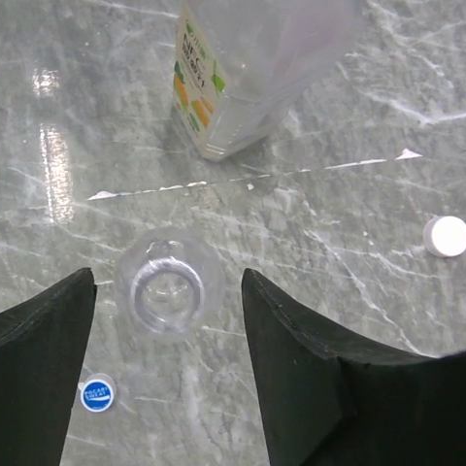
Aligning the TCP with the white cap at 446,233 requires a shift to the right.
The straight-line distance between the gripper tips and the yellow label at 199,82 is 15.1 cm.
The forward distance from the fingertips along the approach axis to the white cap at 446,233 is 15.0 cm.
